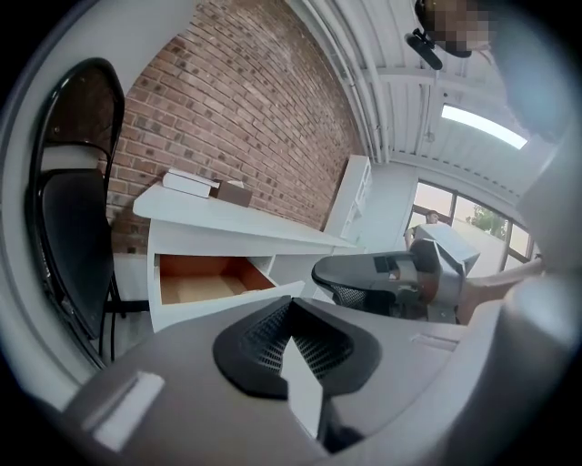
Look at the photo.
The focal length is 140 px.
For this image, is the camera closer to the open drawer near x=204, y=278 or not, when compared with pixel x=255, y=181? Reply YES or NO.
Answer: YES.
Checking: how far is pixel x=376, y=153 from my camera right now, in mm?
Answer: 2217
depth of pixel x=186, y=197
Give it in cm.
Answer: 33.5
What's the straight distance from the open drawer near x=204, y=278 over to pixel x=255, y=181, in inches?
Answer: 27.6
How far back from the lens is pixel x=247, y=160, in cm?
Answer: 79.7
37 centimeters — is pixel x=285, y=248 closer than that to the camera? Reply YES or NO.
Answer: NO.
